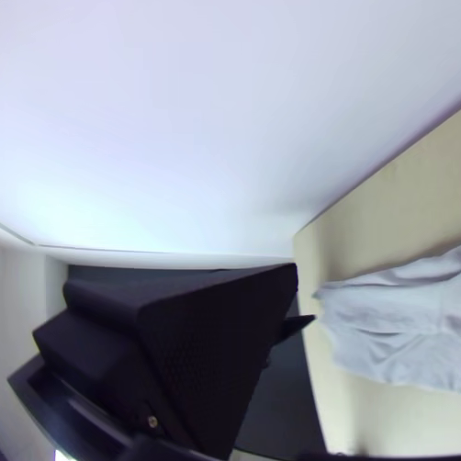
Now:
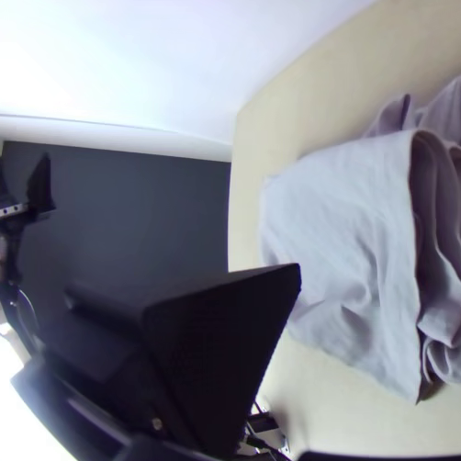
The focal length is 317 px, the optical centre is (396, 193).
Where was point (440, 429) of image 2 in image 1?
[454, 421]
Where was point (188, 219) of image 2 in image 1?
hidden
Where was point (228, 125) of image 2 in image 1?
[285, 245]
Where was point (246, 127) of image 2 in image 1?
[303, 250]
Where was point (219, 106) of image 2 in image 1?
[277, 235]
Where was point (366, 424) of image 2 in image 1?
[419, 433]
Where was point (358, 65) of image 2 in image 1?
[372, 219]
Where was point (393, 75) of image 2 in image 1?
[392, 229]
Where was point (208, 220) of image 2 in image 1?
hidden
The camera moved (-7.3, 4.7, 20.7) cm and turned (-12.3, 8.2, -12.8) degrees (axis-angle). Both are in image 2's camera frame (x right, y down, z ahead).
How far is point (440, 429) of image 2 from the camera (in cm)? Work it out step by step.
In image 1: (454, 421)
Lens distortion: too large to triangulate
Estimated depth: about 19.9 cm
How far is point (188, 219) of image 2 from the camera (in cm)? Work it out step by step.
In image 1: hidden, so can't triangulate
Estimated depth: about 135.0 cm
